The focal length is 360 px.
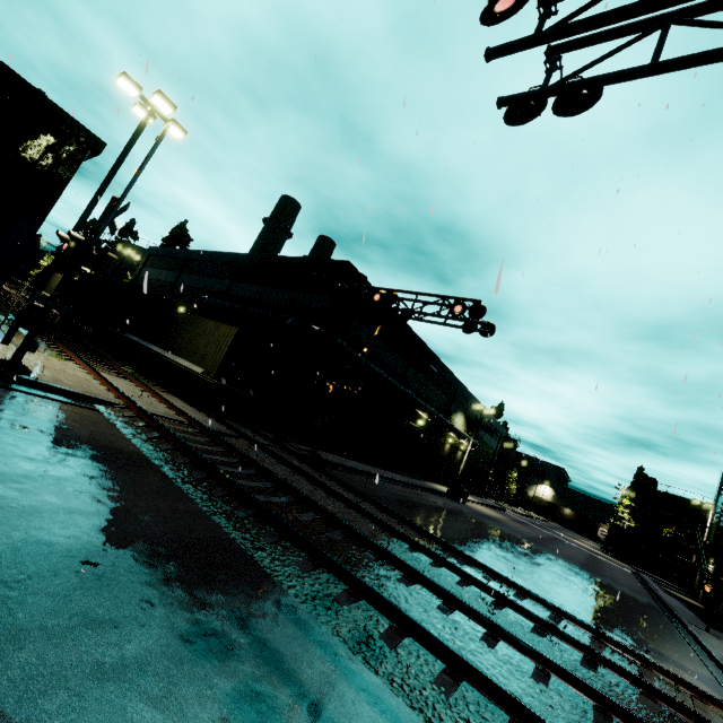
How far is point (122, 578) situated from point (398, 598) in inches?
164

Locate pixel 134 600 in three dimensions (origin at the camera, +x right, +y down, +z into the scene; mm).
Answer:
(-2274, 2398, 3629)

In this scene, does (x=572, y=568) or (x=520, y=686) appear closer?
(x=520, y=686)

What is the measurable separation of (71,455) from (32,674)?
4746 millimetres

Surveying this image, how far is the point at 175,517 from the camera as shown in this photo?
18.8 ft

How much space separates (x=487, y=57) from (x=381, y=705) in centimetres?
842

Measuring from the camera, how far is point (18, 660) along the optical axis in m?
2.57

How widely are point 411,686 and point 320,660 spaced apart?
107 centimetres

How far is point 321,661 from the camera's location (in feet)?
12.9

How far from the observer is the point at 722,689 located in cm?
980

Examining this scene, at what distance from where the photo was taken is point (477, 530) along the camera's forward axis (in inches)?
769

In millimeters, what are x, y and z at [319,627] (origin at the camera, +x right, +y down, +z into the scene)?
(-532, 3340, 4539)

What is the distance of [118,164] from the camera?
12.9m

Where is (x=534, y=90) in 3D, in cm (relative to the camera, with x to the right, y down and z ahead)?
(270, -422, 564)

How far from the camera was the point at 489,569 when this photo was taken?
10.2 metres

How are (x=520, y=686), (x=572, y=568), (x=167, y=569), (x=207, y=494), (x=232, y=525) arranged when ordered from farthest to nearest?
1. (x=572, y=568)
2. (x=207, y=494)
3. (x=232, y=525)
4. (x=520, y=686)
5. (x=167, y=569)

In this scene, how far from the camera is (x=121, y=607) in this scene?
346 centimetres

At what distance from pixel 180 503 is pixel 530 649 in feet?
20.6

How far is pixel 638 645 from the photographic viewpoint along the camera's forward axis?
10523 mm

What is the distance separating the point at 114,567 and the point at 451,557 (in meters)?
9.21

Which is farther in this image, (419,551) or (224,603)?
(419,551)

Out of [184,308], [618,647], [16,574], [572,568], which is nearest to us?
[16,574]

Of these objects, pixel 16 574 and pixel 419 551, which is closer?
pixel 16 574
